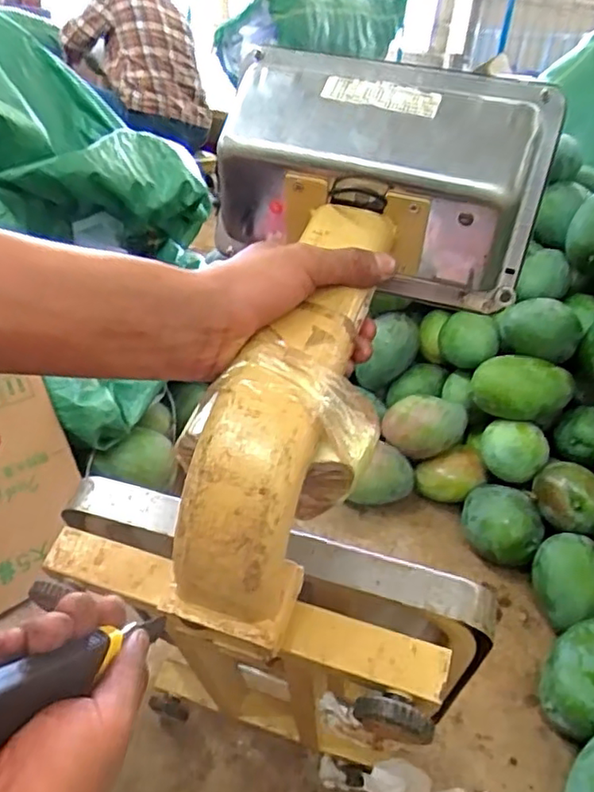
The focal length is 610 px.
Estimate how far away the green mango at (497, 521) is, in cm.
86.4
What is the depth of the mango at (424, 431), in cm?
97.6
